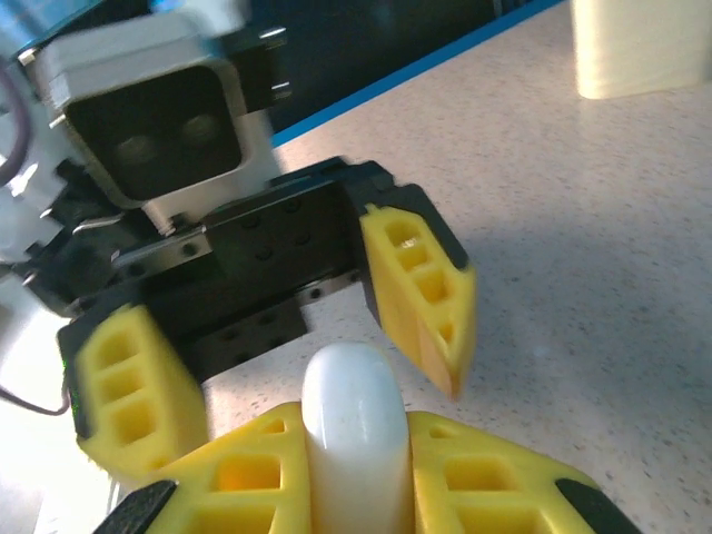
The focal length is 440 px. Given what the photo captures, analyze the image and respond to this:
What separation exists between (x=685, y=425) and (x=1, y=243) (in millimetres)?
470

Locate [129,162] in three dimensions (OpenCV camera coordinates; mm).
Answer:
(-63, -30, 119)

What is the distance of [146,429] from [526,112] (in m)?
0.465

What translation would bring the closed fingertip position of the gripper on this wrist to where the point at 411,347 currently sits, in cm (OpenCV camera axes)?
(1.7, -0.9, 5.4)

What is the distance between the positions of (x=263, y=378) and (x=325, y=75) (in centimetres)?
47.9

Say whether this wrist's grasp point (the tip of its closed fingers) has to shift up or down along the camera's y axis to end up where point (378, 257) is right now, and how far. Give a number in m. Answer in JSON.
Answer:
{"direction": "up", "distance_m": 0.039}

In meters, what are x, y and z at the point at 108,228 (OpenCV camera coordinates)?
(-0.150, -0.026, 0.261)

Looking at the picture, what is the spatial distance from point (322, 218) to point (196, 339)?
68mm

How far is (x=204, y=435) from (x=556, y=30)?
61.6 cm

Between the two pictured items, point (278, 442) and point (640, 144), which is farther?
point (640, 144)

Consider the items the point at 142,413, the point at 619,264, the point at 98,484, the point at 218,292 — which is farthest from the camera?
the point at 98,484

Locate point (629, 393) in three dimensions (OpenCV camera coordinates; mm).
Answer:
(158, 71, 252)

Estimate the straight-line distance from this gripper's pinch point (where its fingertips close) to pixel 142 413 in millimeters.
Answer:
66

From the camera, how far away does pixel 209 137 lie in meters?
0.125

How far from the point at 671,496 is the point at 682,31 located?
1.185 ft

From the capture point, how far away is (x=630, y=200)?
1.106ft

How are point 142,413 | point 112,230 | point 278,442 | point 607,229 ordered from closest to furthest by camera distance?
1. point 278,442
2. point 142,413
3. point 112,230
4. point 607,229

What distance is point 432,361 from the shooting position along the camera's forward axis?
13.4cm

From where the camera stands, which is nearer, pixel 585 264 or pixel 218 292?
pixel 218 292

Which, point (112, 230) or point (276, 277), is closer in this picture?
point (276, 277)

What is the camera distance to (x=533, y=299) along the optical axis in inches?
12.39

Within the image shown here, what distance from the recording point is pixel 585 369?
0.884 feet

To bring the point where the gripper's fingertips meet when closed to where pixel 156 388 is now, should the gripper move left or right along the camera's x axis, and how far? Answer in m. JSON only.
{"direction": "left", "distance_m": 0.057}

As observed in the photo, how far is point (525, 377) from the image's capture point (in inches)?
11.07

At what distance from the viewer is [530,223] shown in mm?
361

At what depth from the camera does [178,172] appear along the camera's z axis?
0.130 m

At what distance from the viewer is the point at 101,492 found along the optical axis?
349 millimetres
